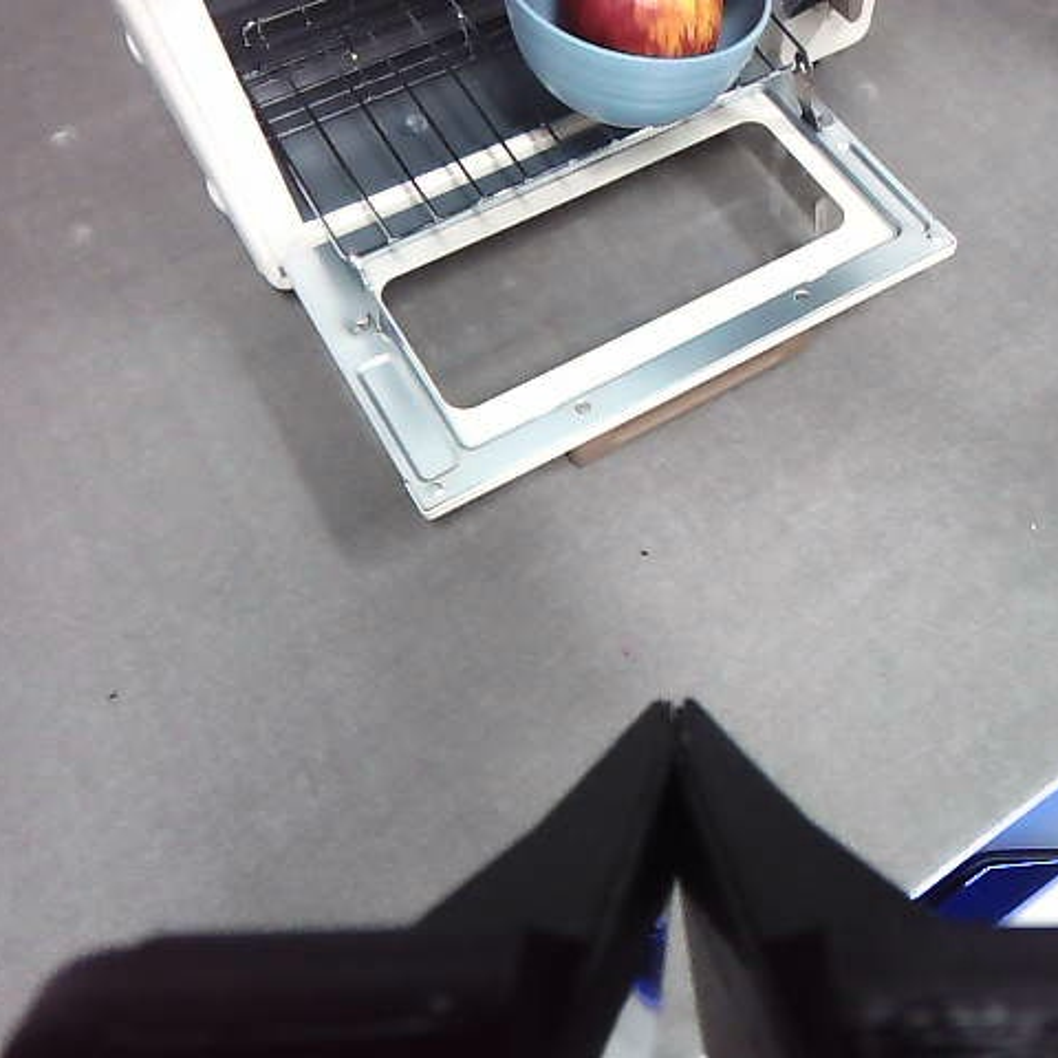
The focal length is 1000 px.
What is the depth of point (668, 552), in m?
0.468
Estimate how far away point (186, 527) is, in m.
0.472
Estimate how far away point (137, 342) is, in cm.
51.6
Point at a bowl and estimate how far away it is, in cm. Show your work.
Pixel: (616, 84)
Edges: (527, 63), (746, 63)
Apparent size = 746 − 527 = 219 px
Actual size ≈ 10.0 cm
Depth = focal length × actual size / apparent size = 1000 × 10.0 / 219 = 45.7 cm
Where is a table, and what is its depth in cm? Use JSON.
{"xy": [219, 640], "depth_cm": 44.8}
